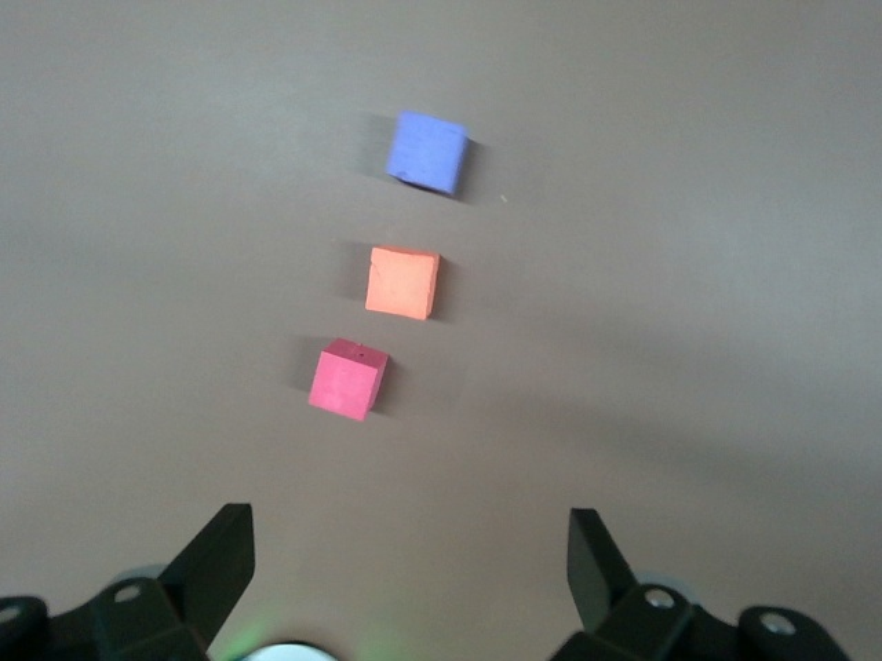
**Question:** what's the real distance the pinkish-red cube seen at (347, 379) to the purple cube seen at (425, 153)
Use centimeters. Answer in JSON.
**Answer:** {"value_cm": 23.0}

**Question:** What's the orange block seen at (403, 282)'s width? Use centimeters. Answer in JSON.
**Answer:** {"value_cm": 6.7}

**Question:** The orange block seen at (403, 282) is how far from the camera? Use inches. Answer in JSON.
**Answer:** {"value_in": 20.2}

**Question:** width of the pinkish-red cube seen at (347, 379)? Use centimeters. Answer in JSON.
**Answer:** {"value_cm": 6.6}

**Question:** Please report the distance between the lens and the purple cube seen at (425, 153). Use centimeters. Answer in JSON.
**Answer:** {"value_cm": 48.7}

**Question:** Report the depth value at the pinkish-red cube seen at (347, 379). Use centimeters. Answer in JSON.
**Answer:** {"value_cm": 53.7}

